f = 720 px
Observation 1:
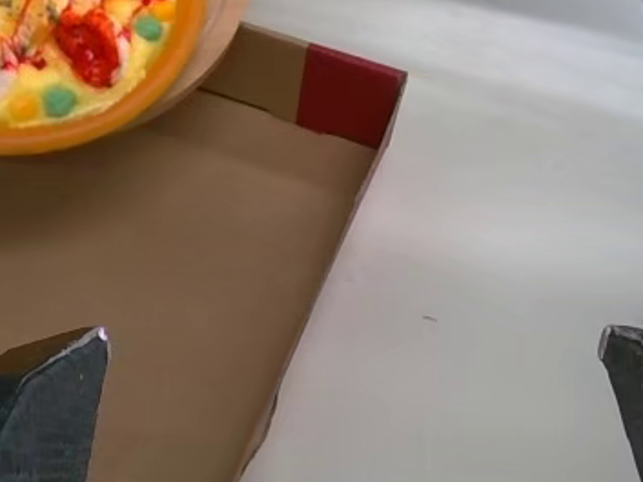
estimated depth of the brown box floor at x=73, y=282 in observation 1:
28.2 centimetres
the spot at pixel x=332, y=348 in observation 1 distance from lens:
28.3 centimetres
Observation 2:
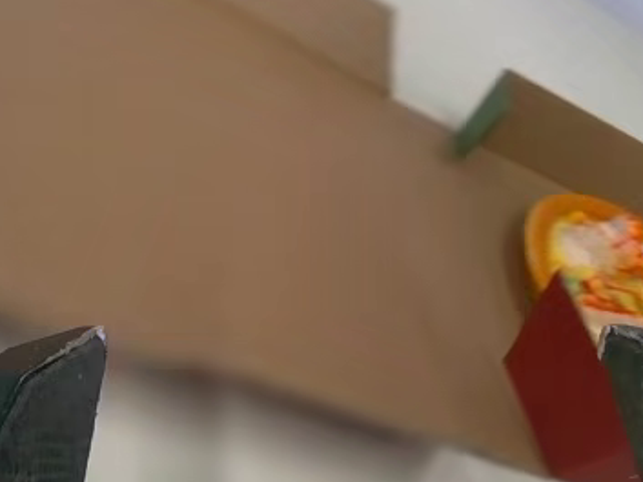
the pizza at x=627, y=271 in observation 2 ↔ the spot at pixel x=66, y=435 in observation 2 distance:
33.6 centimetres
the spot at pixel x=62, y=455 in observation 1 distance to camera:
8.1 centimetres
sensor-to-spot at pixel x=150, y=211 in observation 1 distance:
31.3 centimetres
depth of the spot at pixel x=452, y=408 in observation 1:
27.6 centimetres
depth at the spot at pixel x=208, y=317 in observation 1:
27.9 centimetres
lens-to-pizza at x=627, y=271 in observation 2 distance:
36.5 centimetres
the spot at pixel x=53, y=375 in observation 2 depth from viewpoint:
7.8 centimetres
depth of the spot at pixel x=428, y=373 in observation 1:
28.4 centimetres
